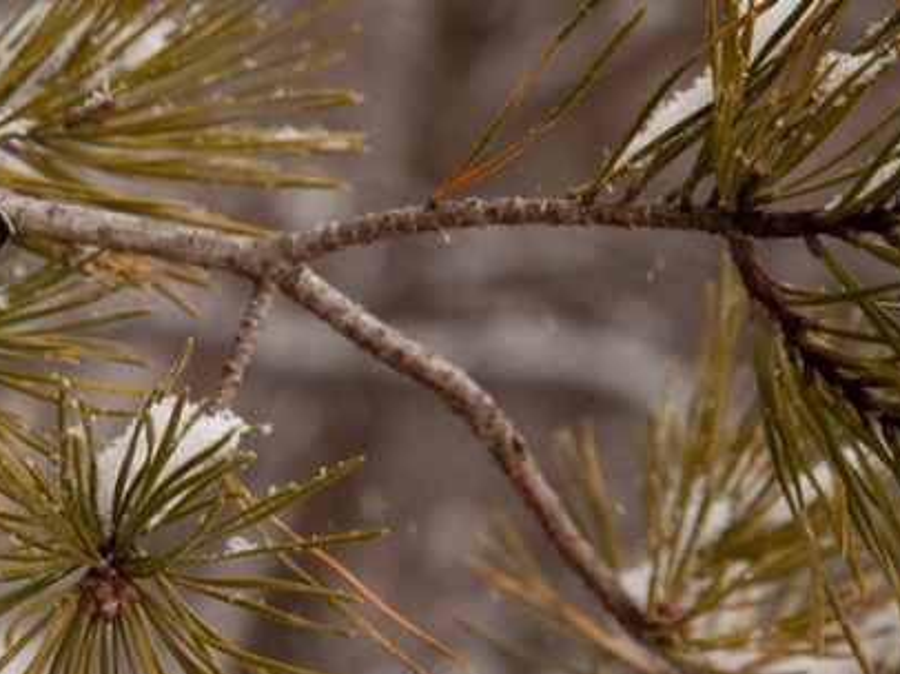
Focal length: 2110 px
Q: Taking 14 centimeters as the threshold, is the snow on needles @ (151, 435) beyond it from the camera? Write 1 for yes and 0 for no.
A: 1
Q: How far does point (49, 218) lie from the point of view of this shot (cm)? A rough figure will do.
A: 34 centimeters
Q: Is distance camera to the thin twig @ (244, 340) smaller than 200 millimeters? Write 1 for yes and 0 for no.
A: 0
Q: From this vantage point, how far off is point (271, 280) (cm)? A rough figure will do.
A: 32 centimeters
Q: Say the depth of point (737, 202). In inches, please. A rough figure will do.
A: 11 inches
